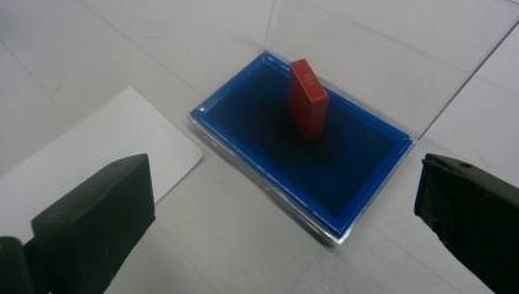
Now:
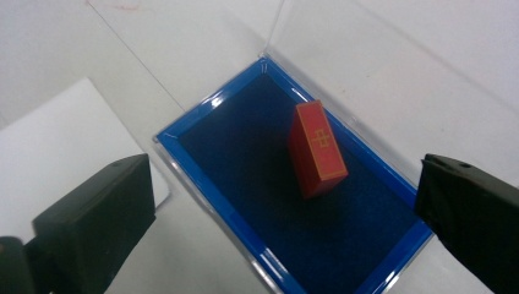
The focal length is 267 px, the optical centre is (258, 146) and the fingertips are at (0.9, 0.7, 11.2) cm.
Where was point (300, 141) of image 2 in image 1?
[296, 88]
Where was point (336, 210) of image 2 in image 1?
[330, 145]
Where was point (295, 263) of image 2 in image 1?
[306, 185]
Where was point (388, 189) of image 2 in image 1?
[368, 127]
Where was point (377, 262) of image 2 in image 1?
[367, 177]
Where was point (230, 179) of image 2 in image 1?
[249, 135]
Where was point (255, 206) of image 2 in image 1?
[270, 151]
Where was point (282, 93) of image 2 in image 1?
[280, 75]
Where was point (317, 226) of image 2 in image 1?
[318, 158]
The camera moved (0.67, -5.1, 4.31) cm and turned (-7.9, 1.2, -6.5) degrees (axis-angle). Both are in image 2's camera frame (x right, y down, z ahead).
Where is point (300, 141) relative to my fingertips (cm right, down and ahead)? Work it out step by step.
In image 1: (296, 88)
Lens distortion: small
Without the rotation = (296, 88) rotated by (7.9, -1.2, 6.5) degrees = (300, 53)
Disparity in y = 53 - 141 = -88 px
Pixels from centre = 53 - 146 = -93 px
Depth = (focal length * move down - pixels from centre * move ahead) / disparity = (267 * (-5.1) - (-93) * 4.31) / (-88) = (-1361.7 - (-400.83)) / (-88) = -960.87 / (-88) = 10.9 cm
Right of the camera = (x - centre x) * depth / focal length = (300 - 258) * 10.9 / 267 = 1.7 cm
Down from the camera = (y - centre y) * depth / focal length = (141 - 146) * 10.9 / 267 = -0.2 cm
Offset = (right, down, depth) - fingertips = (1.7, -0.2, 10.9) - (0.9, 0.7, 11.2) = (0.8, -0.9, -0.3) cm
Is that point where the fingertips would close? yes
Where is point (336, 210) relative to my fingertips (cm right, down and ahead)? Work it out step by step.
In image 1: (330, 145)
Lens distortion: small
Without the rotation = (330, 145) rotated by (7.9, -1.2, 6.5) degrees = (326, 116)
Disparity in y = 116 - 210 = -94 px
Pixels from centre = 116 - 146 = -30 px
Depth = (focal length * move down - pixels from centre * move ahead) / disparity = (267 * (-5.1) - (-30) * 4.31) / (-94) = (-1361.7 - (-129.3)) / (-94) = -1232.4 / (-94) = 13.1 cm
Right of the camera = (x - centre x) * depth / focal length = (336 - 258) * 13.1 / 267 = 3.8 cm
Down from the camera = (y - centre y) * depth / focal length = (210 - 146) * 13.1 / 267 = 3.1 cm
Offset = (right, down, depth) - fingertips = (3.8, 3.1, 13.1) - (0.9, 0.7, 11.2) = (2.9, 2.4, 1.9) cm
Is that point where the fingertips would close? no
